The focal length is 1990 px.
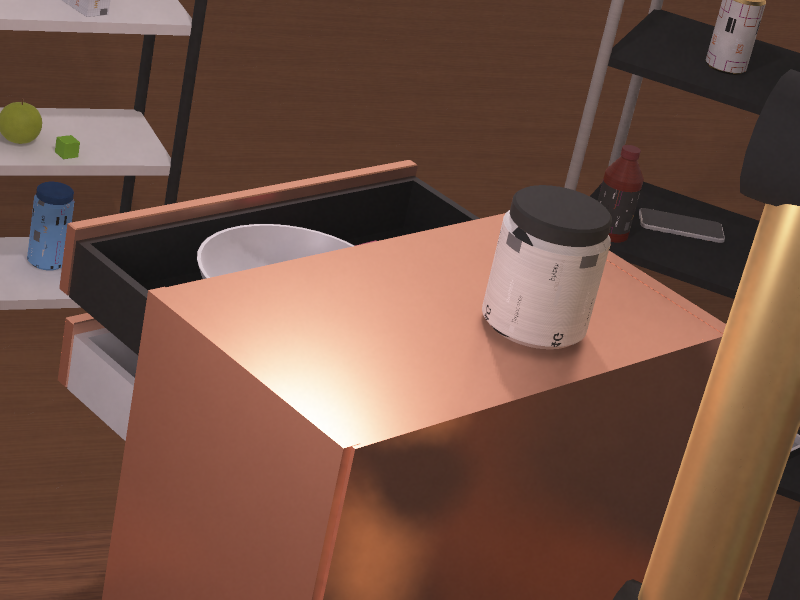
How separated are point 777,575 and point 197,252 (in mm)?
822

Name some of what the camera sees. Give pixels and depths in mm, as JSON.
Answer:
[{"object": "jar", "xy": [547, 267], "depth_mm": 1495}]

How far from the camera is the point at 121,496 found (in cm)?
157.8

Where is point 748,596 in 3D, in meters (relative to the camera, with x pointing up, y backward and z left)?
(-0.283, -1.898, -0.333)

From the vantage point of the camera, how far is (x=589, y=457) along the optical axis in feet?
5.132

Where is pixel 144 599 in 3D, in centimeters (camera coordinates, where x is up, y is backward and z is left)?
(-23.8, -158.0, 20.3)

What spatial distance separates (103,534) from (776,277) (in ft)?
2.410

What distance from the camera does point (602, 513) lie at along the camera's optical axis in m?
1.619

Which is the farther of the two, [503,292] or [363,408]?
[503,292]

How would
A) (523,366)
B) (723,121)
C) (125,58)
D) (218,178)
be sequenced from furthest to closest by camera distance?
(723,121) > (125,58) > (218,178) > (523,366)

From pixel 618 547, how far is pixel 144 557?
39.6 cm

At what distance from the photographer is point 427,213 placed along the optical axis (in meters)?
1.829

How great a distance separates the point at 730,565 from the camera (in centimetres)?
140.2

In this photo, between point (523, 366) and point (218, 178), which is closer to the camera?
point (523, 366)

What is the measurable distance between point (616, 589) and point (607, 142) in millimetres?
2841

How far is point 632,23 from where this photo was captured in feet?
17.126

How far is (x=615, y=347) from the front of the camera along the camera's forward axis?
156.0 centimetres

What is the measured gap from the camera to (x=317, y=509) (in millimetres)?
1388
